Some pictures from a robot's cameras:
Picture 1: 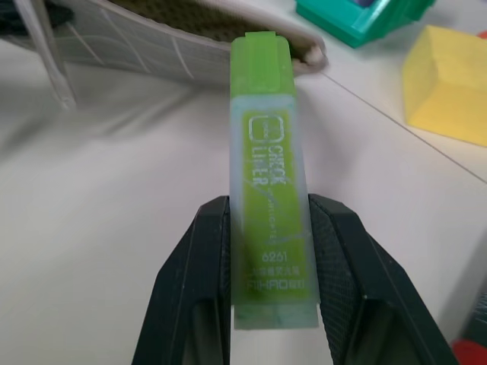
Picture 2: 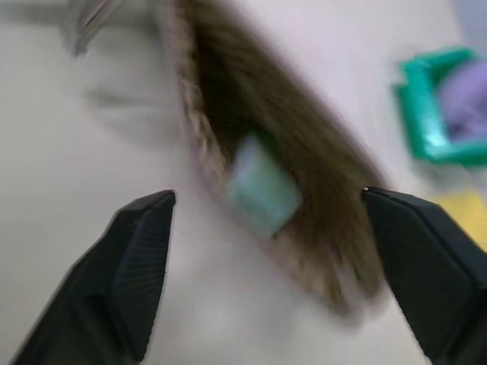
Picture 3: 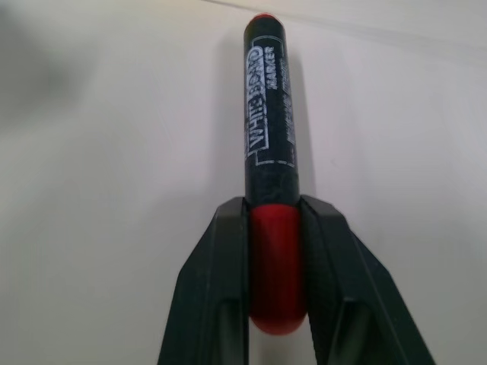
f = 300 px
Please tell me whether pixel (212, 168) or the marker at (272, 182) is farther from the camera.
Pixel (212, 168)

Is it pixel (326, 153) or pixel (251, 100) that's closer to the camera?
Pixel (251, 100)

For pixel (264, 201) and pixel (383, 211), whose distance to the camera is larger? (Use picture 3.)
Pixel (383, 211)

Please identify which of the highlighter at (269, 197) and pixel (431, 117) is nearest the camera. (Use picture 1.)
The highlighter at (269, 197)

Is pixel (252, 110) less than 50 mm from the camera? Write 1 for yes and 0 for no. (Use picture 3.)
0

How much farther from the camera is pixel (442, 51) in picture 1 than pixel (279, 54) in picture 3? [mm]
154 mm

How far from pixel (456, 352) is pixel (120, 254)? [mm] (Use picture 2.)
72 mm

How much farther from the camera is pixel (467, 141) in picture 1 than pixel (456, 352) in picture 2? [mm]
214 mm

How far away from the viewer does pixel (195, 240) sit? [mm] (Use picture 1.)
68 mm

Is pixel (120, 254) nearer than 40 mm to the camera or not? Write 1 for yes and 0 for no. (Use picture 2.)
0

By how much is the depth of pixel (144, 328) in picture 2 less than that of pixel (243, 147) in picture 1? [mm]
24 mm

